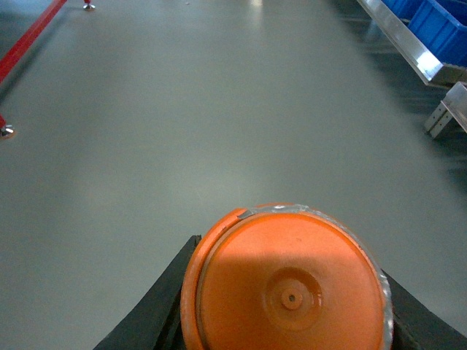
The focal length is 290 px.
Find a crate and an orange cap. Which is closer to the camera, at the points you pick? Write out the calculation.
Crate: at (438, 23), depth ≈ 140.9 cm
Orange cap: at (279, 277), depth ≈ 6.4 cm
Comparison: 6.4 < 140.9
Closer: orange cap
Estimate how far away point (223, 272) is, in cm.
6.5
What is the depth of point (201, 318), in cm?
6.5
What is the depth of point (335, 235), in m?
0.068
